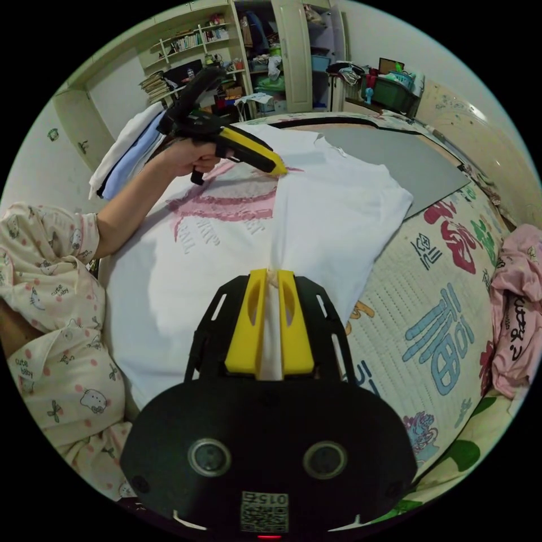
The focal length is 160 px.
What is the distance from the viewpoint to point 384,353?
9.18 inches

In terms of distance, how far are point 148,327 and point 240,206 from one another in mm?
380

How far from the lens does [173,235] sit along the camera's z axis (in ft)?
1.27

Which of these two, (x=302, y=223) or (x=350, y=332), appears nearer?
(x=350, y=332)

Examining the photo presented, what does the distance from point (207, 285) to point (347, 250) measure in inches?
11.95

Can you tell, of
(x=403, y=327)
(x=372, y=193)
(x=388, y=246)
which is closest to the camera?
(x=403, y=327)

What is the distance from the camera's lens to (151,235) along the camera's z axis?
0.41 meters

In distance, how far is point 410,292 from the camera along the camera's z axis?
0.876 feet

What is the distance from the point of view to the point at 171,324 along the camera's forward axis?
0.954 feet

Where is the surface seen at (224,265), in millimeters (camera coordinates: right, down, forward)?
(-102, -21, 329)

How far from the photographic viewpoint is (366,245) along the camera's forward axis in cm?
31.3

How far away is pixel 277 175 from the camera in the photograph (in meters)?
0.43

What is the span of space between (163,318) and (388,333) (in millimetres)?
469

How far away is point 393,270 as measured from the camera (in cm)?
28.8

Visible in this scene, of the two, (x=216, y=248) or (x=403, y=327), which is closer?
(x=403, y=327)

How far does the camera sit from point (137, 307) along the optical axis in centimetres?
31.5

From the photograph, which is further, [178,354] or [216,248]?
[216,248]

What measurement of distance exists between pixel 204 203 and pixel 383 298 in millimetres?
520

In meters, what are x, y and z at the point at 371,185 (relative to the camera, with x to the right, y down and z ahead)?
(0.307, -0.279, 0.391)

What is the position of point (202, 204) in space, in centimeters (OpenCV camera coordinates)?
(-20.7, -21.3, 42.2)

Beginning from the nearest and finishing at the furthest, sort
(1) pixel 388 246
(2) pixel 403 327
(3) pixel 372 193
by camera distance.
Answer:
(2) pixel 403 327 → (1) pixel 388 246 → (3) pixel 372 193

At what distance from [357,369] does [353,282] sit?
166 mm

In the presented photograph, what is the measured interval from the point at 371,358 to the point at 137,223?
2.368ft
